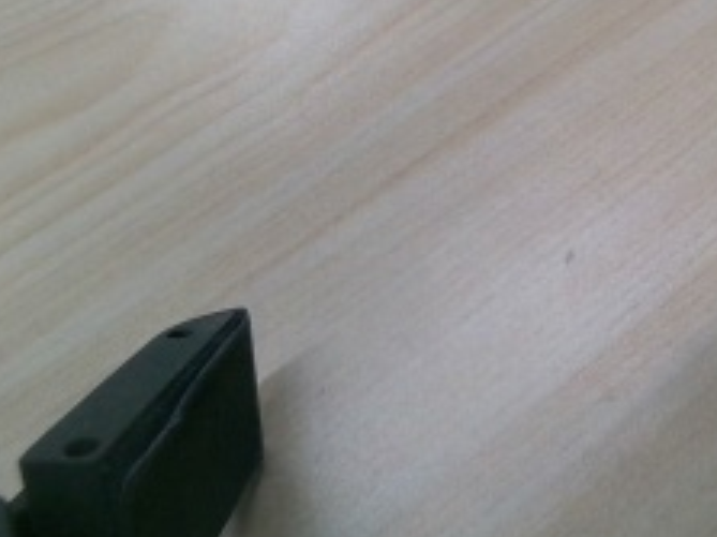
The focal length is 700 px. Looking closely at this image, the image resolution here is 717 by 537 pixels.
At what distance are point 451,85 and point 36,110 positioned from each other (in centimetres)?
7.9

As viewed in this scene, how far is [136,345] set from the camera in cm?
11.8

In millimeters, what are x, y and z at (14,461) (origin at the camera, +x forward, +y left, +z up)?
(112, 51, -29)

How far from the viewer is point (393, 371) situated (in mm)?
110

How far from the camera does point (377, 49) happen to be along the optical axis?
0.461ft

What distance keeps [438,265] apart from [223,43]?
2.58 inches

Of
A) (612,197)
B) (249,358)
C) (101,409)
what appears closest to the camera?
(101,409)

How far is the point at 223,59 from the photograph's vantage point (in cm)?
14.4

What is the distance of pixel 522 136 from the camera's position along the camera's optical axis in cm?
12.7

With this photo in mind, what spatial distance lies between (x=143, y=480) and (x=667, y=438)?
0.075 metres

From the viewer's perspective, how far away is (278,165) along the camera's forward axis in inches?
5.15

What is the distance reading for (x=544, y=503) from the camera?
0.098 metres

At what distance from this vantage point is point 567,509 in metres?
0.097

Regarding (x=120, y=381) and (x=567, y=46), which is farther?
(x=567, y=46)

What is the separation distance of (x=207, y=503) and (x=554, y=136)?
8.7cm

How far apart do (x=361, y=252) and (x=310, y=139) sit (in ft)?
0.085

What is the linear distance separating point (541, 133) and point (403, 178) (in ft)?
0.089

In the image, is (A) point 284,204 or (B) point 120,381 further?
(A) point 284,204

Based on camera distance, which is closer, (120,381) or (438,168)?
(120,381)

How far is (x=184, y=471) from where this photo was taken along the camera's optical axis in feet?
0.242

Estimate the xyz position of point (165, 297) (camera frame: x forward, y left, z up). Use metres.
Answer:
(0.122, 0.031, -0.005)

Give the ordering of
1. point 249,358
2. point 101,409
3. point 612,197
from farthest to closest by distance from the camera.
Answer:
point 612,197 > point 249,358 > point 101,409

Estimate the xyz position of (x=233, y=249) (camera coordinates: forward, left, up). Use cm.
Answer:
(12.4, 2.1, 0.3)
